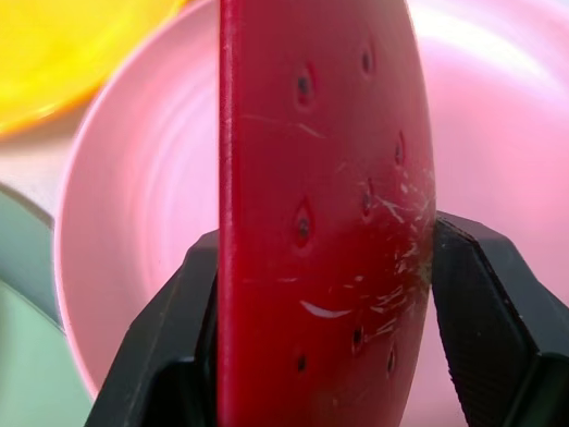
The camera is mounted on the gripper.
[INFO] viewer distance to the surface at (x=40, y=364): 14.7cm
[INFO] depth to the surface at (x=506, y=73): 16.6cm
[INFO] the surface at (x=362, y=332) camera range: 7.1cm
